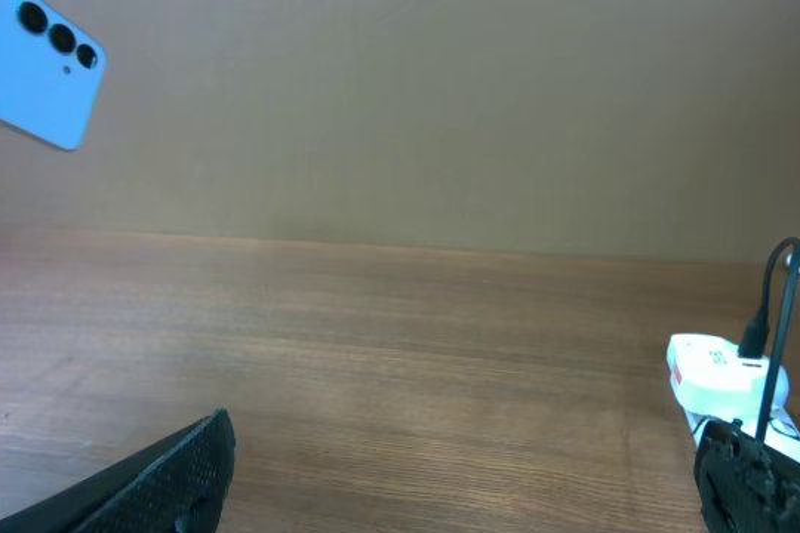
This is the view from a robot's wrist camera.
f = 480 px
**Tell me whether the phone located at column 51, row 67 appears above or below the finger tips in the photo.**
In the photo, the phone located at column 51, row 67 is above the finger tips.

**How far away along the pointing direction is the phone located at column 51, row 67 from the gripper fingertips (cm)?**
18.8 cm in the pointing direction.

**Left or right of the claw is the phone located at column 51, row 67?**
Left, that's it.

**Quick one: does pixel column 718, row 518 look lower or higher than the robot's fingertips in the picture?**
In the picture, pixel column 718, row 518 appears lower than the robot's fingertips.

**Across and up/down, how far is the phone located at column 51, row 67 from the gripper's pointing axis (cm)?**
It's 21.2 cm left and 6.2 cm up.

